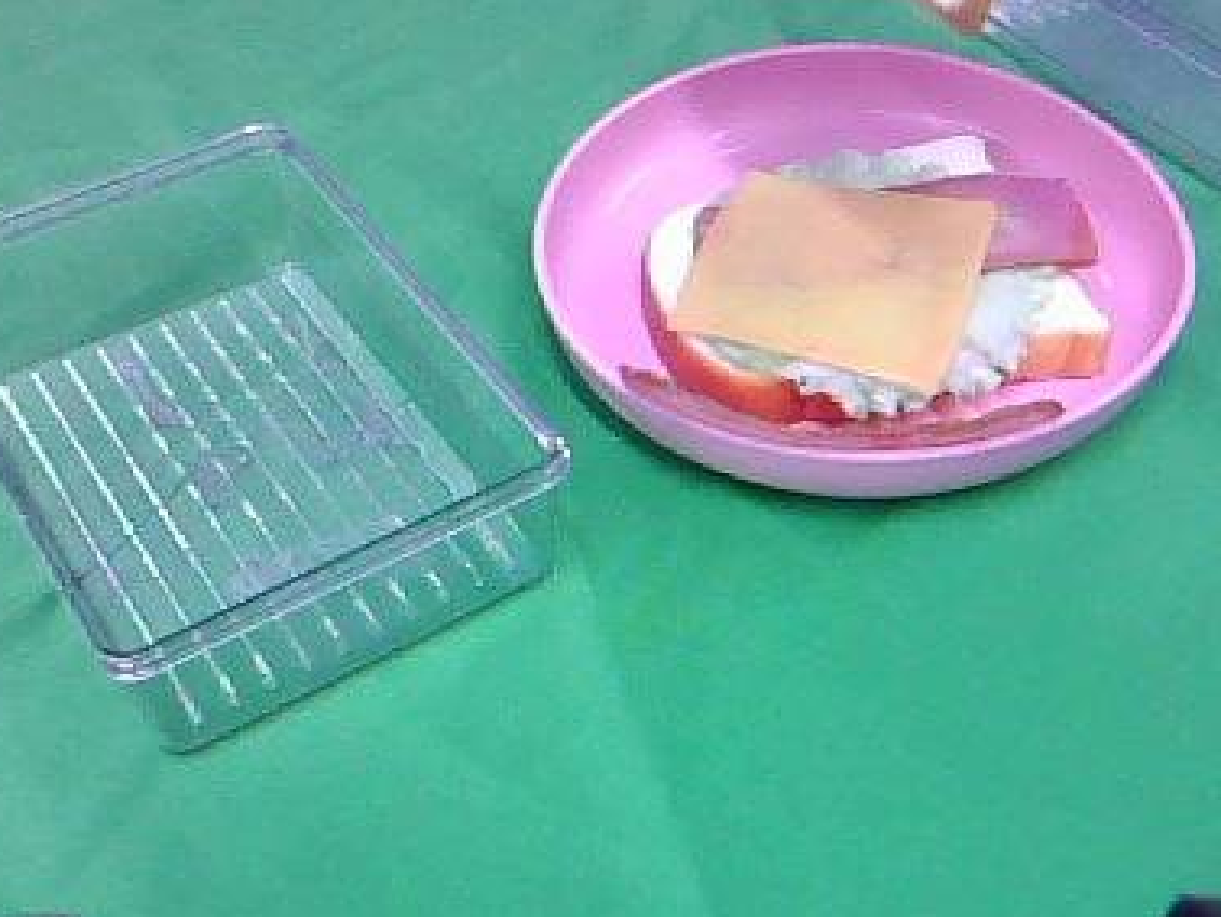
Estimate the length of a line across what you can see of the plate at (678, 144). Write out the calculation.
Physical span ~ 20.7 cm
Opposite edges: (536, 268), (1193, 268)
Apparent span = 1193 - 536 = 657 px
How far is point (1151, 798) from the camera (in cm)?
41.4
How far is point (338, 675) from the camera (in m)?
0.44
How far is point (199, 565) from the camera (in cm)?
47.0
